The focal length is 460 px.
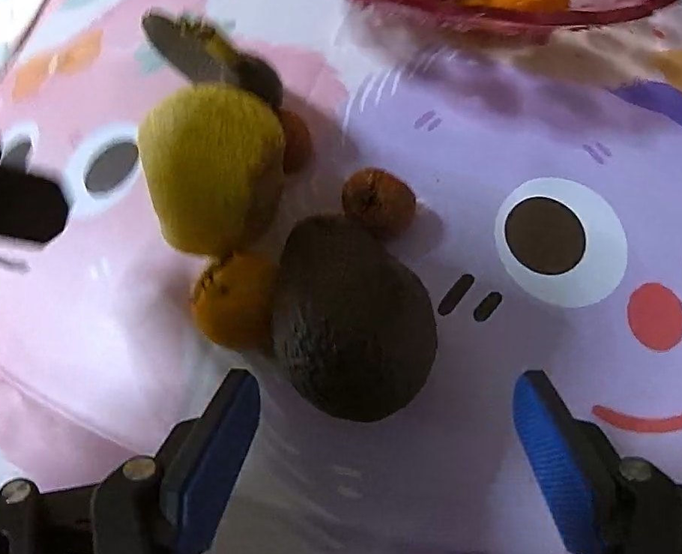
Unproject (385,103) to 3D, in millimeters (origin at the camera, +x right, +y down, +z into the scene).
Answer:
(24, -96, 240)

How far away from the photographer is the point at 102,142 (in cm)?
26.3

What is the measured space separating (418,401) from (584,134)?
167 mm

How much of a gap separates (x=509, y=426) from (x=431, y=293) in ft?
0.22

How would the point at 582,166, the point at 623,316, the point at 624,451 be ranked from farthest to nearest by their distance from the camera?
the point at 582,166 → the point at 623,316 → the point at 624,451

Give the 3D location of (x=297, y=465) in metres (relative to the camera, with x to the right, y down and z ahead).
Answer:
(-0.019, 0.077, 0.177)

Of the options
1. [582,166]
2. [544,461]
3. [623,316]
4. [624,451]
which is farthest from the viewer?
[582,166]

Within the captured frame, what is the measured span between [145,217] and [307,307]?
137mm

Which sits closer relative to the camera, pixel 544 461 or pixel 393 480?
pixel 544 461

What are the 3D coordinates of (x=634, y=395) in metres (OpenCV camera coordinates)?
(0.126, 0.053, 0.165)

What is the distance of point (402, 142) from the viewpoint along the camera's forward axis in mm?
228

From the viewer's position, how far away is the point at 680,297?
177 millimetres

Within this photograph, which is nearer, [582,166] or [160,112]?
[160,112]

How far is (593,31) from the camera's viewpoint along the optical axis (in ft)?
0.81

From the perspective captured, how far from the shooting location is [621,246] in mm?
191

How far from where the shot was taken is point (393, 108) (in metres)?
0.24

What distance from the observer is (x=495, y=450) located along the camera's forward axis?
0.551ft

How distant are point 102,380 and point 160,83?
0.637ft

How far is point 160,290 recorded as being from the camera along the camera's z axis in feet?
0.71

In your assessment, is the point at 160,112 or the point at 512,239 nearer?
the point at 160,112

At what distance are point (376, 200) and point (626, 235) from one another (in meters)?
0.12

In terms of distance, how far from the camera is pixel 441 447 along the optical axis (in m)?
0.17

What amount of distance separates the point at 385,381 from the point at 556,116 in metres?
0.18
